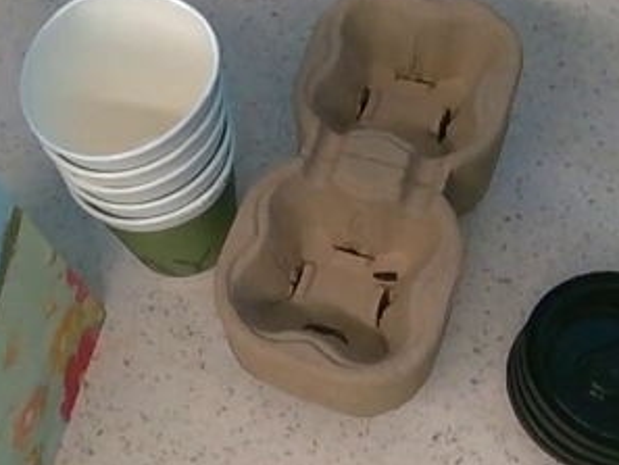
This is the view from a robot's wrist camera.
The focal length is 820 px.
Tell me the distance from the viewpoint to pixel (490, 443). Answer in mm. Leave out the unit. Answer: 439
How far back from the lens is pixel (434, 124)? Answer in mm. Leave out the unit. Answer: 449
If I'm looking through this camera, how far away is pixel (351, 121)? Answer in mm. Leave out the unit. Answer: 448
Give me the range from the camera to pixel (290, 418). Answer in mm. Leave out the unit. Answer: 448
